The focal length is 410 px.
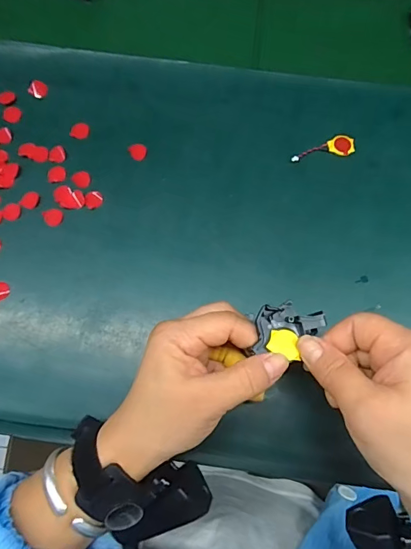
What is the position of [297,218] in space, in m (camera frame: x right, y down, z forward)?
(0.081, -0.049, 0.359)

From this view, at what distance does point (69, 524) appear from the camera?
24.8 cm

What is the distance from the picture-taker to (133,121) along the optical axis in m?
0.384

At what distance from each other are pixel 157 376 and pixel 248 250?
14.9 cm

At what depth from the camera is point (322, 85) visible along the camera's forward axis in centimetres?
39.8

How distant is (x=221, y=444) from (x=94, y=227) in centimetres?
21.2

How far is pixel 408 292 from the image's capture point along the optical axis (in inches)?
13.60

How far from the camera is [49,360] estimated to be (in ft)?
1.087

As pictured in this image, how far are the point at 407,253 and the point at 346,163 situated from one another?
0.321 feet

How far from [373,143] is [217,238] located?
0.569 feet

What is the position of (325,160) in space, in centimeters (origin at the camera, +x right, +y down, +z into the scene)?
(11.0, -10.5, 37.3)

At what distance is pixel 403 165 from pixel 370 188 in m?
0.040

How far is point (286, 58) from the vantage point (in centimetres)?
43.0

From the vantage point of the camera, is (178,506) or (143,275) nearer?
(178,506)

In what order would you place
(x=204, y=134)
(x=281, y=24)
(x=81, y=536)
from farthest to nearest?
(x=281, y=24) → (x=204, y=134) → (x=81, y=536)

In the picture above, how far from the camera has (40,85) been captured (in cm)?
39.4

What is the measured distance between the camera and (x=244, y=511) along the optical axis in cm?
37.0

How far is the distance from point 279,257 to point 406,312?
0.115 meters

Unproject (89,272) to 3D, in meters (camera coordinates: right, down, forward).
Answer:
(-0.100, -0.002, 0.352)

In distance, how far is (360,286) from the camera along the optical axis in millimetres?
346

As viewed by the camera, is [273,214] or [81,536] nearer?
[81,536]

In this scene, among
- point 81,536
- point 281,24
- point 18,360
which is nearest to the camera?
point 81,536

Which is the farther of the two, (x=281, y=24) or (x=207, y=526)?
(x=281, y=24)
